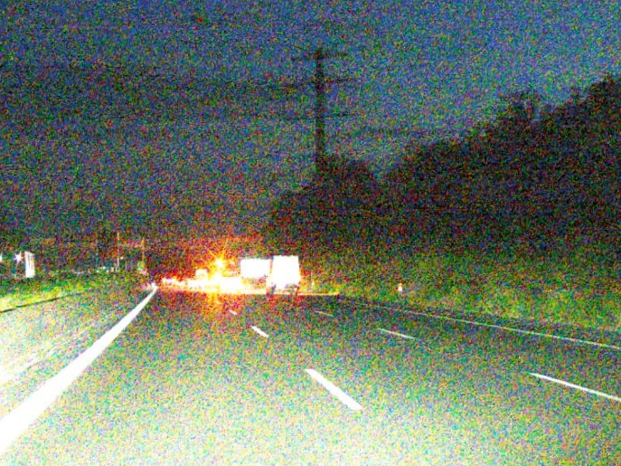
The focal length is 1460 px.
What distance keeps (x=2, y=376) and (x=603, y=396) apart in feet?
26.7

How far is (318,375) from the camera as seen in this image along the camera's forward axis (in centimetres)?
2157

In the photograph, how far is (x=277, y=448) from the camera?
12.6 meters

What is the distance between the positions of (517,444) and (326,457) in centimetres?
202

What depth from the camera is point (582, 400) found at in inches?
705

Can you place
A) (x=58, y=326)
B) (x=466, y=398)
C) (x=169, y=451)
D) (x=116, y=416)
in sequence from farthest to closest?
1. (x=58, y=326)
2. (x=466, y=398)
3. (x=116, y=416)
4. (x=169, y=451)

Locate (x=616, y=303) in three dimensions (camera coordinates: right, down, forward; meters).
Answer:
(9.09, 2.02, 44.16)

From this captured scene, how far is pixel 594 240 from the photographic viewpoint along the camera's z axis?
59404mm

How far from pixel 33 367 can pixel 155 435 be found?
9363 mm

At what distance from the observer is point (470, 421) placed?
1520cm

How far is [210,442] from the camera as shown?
13.2 meters

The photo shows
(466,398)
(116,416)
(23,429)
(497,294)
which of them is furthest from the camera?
(497,294)

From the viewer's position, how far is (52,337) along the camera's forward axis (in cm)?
3072

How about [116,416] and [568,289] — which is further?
[568,289]

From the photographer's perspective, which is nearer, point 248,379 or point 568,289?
point 248,379

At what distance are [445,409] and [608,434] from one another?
9.40 ft

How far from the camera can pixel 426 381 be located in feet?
66.9

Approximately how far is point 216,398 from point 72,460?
5.80 meters

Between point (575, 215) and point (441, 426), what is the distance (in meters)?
52.9

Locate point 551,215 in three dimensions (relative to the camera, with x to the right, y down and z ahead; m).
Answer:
(11.12, -0.76, 68.18)

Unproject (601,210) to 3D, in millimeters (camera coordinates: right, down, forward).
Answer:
(12680, -938, 64521)

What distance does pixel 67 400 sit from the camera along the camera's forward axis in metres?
17.0
